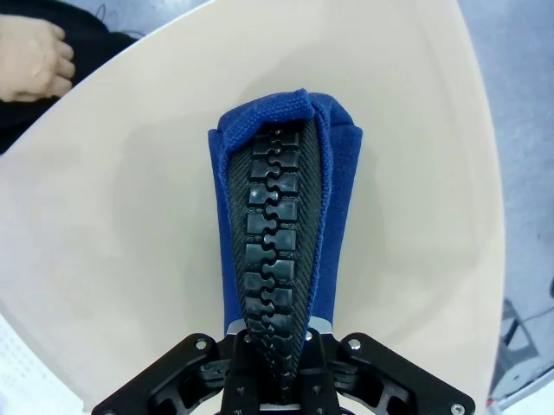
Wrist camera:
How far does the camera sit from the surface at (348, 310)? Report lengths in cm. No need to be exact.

24 cm

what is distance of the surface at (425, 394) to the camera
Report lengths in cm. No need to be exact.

7 cm

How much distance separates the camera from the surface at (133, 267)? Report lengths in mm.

217 mm

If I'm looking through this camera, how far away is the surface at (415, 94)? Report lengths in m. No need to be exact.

0.17 m

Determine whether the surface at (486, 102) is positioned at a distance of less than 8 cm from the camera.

no

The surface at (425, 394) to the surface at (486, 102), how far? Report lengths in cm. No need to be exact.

19 cm

